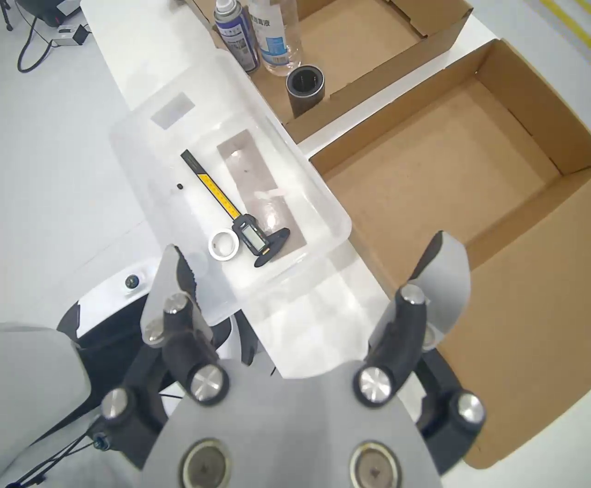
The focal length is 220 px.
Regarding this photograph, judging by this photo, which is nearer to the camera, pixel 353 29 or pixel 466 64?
pixel 466 64

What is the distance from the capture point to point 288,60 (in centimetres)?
33.2

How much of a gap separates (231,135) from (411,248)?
331mm

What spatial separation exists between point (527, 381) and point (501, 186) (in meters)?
0.261

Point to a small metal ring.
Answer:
(224,245)

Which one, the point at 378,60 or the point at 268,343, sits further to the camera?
the point at 378,60

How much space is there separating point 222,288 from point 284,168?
0.205 meters

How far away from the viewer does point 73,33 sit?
1.400 m

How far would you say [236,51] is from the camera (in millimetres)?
328

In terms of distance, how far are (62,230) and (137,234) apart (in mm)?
545

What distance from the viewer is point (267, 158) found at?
1.150 feet

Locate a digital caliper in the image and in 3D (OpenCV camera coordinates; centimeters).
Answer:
[216,193], at (-12.3, -6.6, 34.7)

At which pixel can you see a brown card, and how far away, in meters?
[249, 166], 0.353 meters

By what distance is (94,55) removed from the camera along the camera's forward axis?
4.649 feet

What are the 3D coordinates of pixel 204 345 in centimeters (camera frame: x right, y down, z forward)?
(-3.0, 3.6, 7.1)

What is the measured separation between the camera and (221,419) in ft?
0.173

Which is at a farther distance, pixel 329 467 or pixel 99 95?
pixel 99 95

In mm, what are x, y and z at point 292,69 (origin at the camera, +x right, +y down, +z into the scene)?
(-4, -270, 348)

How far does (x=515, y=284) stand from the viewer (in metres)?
0.236

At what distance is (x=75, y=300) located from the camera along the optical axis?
116.7 cm
